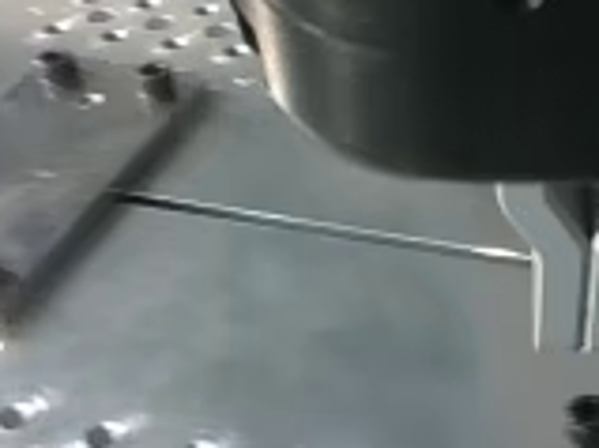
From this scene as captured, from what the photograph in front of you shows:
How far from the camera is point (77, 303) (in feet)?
0.87

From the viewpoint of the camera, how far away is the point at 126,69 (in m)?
0.33

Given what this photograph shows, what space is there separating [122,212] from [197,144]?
3.1 centimetres

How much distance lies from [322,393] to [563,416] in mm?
49

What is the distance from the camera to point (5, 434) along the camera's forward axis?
23.7 centimetres

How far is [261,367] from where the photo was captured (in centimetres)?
24.0

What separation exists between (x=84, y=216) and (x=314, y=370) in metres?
0.08

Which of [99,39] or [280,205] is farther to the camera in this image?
[99,39]

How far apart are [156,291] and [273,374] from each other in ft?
0.13

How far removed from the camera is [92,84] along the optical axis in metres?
0.33

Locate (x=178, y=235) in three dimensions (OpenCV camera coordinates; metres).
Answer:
(-0.028, 0.003, 0.279)

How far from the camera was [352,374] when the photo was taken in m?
0.23

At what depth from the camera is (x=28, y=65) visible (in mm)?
354

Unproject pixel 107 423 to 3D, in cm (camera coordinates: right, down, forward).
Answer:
(-3.7, 3.9, 23.5)

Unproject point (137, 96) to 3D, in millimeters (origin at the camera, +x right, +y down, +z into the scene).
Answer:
(-42, -34, 321)

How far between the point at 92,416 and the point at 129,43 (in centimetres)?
15.1

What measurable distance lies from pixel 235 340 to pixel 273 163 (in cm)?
6.4

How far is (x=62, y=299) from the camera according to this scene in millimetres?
267

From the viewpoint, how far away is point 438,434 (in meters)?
0.22
